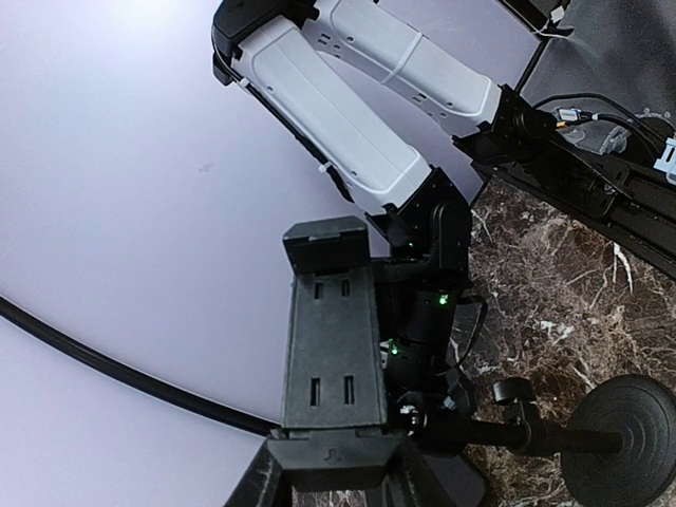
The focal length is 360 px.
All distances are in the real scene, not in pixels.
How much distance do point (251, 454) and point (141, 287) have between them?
0.438 m

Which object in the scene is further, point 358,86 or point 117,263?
point 117,263

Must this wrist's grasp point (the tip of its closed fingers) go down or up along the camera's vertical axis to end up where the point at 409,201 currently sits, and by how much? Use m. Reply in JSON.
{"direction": "up", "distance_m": 0.095}

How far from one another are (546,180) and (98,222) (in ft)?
2.321

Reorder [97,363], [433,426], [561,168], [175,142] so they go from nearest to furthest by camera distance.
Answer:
[433,426] < [561,168] < [175,142] < [97,363]

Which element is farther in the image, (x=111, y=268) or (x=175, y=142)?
(x=111, y=268)

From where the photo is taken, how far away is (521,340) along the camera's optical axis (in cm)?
34.5

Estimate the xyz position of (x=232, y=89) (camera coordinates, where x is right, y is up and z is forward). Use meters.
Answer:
(-0.148, 0.254, 0.503)

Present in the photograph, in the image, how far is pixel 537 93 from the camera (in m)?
0.476

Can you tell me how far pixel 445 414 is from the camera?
0.424 feet

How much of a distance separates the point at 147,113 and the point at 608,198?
0.639 meters

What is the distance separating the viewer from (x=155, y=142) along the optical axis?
0.525 meters

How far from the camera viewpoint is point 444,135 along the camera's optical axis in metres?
0.561

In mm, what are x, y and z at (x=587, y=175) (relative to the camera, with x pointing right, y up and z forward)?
(287, 88, 325)

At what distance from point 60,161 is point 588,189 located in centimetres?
79.8

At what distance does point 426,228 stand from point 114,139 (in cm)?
52.5

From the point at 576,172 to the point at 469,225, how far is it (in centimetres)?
19.2

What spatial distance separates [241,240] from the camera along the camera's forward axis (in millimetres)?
611

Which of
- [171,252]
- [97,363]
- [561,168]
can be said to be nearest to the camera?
[561,168]

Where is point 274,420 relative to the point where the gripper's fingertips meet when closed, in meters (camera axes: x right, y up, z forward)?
(-0.136, -0.348, 0.718)

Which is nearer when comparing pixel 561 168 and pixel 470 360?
pixel 561 168

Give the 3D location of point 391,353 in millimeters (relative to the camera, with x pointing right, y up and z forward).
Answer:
(51, -80, 286)

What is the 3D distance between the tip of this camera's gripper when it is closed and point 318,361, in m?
0.026

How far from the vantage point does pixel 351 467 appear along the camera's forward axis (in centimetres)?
6.8

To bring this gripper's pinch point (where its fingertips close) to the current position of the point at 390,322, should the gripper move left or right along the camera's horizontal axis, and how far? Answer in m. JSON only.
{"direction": "right", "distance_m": 0.046}

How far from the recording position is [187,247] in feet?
1.996

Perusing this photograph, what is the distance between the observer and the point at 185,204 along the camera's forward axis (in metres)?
0.576
